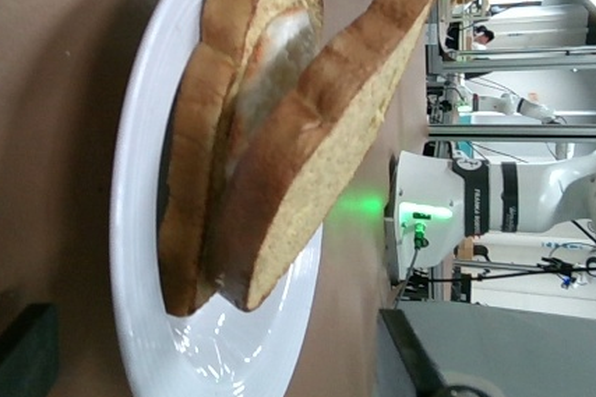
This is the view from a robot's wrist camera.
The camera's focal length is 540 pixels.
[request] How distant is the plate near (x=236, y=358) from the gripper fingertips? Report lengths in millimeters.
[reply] around 89 millimetres
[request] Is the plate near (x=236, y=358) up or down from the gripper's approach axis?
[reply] down
